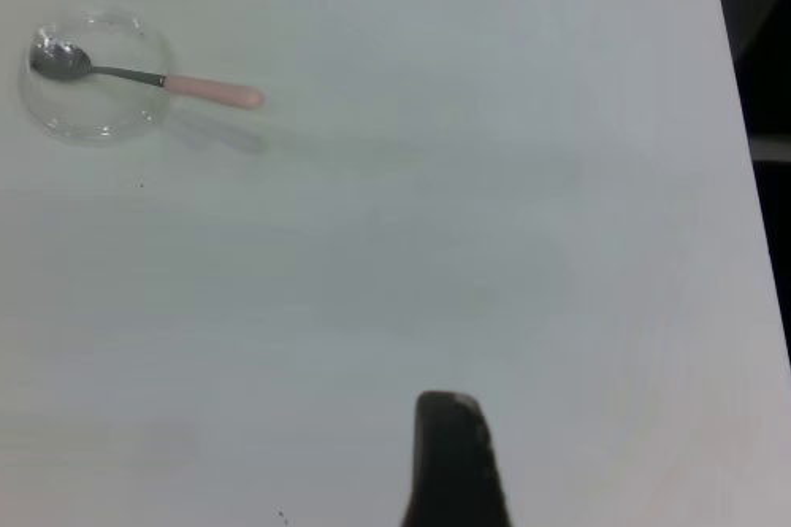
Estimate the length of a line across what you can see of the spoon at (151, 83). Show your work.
Real size ~ 13.0 cm
Edge pixels: (31, 53), (254, 109)
Size in pixels = sqrt((254 - 31)**2 + (109 - 53)**2) = 230 px
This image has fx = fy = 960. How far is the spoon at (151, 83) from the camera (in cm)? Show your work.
Distance = focal length * real size / size in pixels = 960 * 13.0 / 230 = 54.3 cm
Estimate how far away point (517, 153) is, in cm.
53.0
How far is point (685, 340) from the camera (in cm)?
48.5
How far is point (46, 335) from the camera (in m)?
0.466
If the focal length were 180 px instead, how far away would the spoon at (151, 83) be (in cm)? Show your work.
Distance = focal length * real size / size in pixels = 180 * 13.0 / 230 = 10.2 cm
